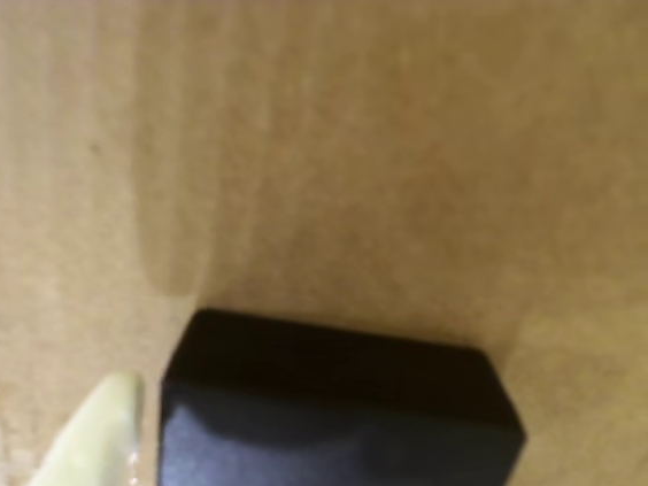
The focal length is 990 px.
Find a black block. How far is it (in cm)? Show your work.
Location: (338, 441)
Endpoints: (161, 409), (515, 463)
Apparent span = √((515 − 161)² + (463 − 409)²) = 358 px
Physical span ≈ 3.5 cm
Distance from the camera = focal length × physical span ÷ apparent span = 990 × 3.5 ÷ 358 = 9.7 cm
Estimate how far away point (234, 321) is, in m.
0.107
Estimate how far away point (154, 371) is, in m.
0.115
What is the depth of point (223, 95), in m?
0.097
